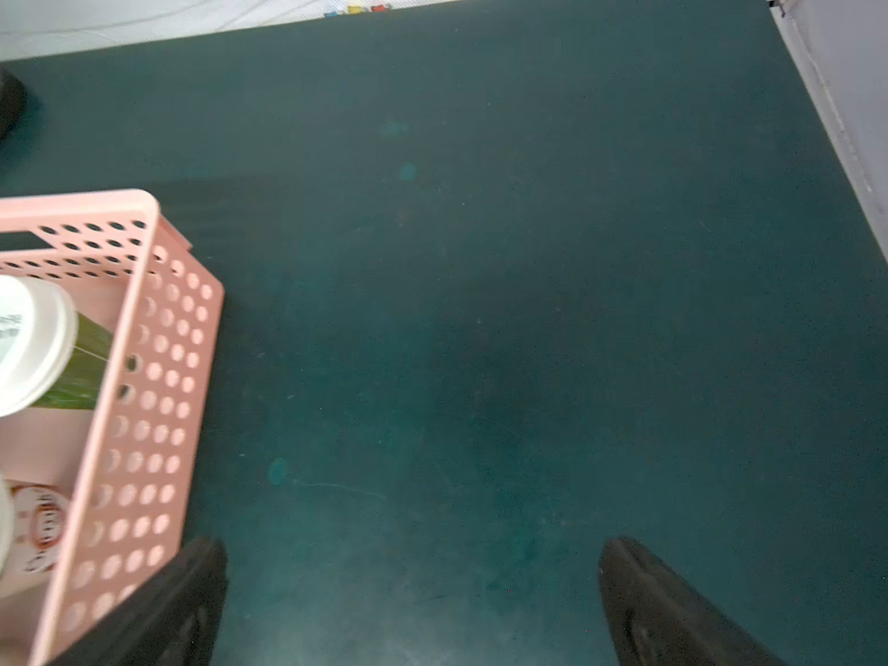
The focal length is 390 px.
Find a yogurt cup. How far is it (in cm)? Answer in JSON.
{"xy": [8, 351], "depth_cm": 21.0}
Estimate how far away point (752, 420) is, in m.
0.223
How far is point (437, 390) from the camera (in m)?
0.249
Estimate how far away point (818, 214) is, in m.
0.259
